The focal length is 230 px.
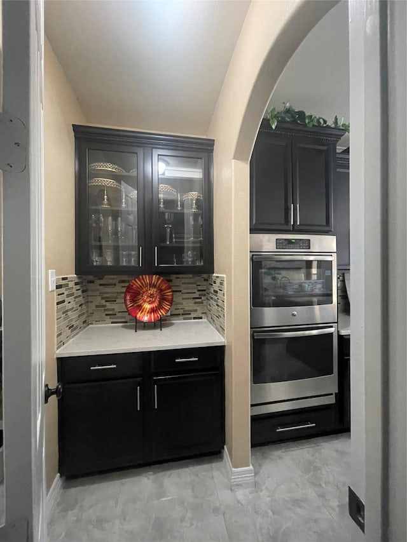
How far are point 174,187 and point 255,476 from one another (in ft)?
6.99

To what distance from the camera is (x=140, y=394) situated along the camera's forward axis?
149cm

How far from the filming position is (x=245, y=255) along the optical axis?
1.42 m

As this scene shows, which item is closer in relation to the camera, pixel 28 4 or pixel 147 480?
pixel 28 4

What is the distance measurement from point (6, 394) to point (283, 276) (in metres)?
1.60

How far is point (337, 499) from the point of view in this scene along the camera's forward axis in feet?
4.42

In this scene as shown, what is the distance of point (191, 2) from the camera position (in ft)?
3.52

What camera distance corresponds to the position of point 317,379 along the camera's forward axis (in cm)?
177

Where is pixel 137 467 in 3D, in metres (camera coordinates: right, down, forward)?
(-0.44, 1.30, 1.53)

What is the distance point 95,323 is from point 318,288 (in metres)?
1.87

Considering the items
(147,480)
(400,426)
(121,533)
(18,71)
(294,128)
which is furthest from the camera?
(294,128)

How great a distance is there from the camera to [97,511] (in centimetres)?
127

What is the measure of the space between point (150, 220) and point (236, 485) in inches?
72.8

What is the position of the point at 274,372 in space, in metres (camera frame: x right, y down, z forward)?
(0.52, 0.74, 1.70)

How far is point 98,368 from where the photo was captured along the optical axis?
1.43 m

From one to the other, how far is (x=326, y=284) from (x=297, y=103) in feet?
4.65

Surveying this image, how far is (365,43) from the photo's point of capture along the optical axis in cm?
35

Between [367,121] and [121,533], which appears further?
[121,533]

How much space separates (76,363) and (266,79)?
1.81 metres

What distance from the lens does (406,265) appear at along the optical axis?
0.31m

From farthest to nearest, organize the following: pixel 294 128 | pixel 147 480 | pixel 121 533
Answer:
pixel 294 128, pixel 147 480, pixel 121 533

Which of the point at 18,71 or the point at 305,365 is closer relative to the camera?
the point at 18,71

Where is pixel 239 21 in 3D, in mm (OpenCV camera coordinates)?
(181, -1255, 1166)
